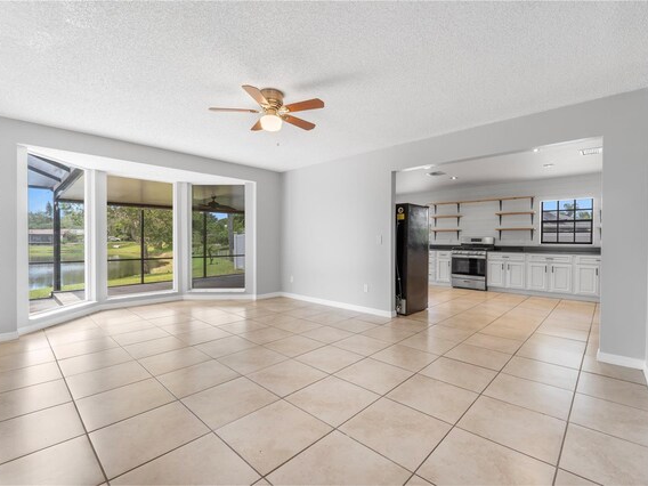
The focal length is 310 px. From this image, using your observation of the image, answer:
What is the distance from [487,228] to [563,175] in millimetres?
1952

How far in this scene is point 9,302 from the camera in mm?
3814

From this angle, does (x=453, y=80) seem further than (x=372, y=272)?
No

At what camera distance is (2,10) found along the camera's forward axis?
1998 millimetres

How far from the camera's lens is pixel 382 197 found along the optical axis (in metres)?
4.91

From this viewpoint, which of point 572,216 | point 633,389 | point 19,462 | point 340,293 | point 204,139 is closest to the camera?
point 19,462

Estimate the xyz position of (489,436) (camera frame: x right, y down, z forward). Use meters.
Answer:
(1.04, 1.21, 1.91)

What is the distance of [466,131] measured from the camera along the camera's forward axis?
3.98 meters

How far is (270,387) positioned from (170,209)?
503 cm

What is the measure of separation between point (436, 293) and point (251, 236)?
4303 millimetres

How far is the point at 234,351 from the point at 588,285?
656 cm

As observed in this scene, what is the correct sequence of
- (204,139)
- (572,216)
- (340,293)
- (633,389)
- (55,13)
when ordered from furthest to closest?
(572,216) → (340,293) → (204,139) → (633,389) → (55,13)

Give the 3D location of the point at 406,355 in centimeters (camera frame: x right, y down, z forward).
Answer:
(88, 119, 325)

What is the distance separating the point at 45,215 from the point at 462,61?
570 cm

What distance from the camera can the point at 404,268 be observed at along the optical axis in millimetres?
4959

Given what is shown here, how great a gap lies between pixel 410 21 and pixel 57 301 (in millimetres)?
5979

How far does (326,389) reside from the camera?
253cm

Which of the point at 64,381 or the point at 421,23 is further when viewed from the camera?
the point at 64,381

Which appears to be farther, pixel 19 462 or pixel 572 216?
pixel 572 216

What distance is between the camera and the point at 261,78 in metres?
2.75

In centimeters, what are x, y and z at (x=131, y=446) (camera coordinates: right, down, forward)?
(-114, 121, 186)

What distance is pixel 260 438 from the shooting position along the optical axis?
1.92m

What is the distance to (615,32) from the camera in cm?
210
